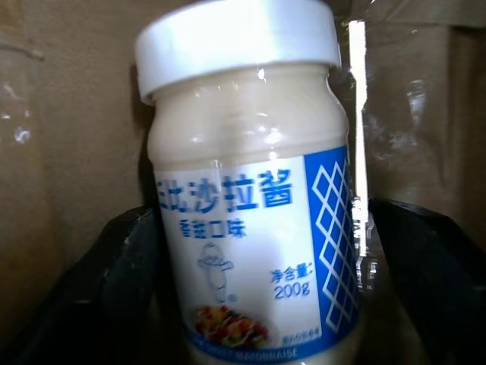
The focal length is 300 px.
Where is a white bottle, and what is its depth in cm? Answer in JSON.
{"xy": [248, 136], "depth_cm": 6.6}
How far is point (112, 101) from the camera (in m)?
0.09
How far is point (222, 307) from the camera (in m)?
0.07
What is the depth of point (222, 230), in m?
0.07
